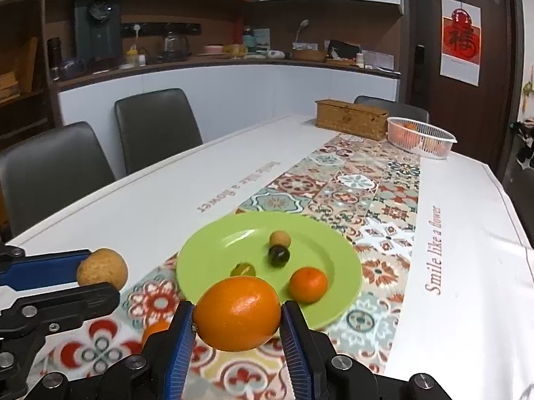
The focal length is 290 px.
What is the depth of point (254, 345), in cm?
11.2
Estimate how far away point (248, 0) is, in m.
1.617
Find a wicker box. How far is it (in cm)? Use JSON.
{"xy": [358, 119], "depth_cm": 87.7}
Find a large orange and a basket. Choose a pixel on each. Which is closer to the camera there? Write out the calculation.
Large orange: pixel (237, 314), depth ≈ 10.6 cm
Basket: pixel (420, 138), depth ≈ 72.1 cm
Depths: 10.6 < 72.1
Closer to the camera: large orange
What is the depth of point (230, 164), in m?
0.658
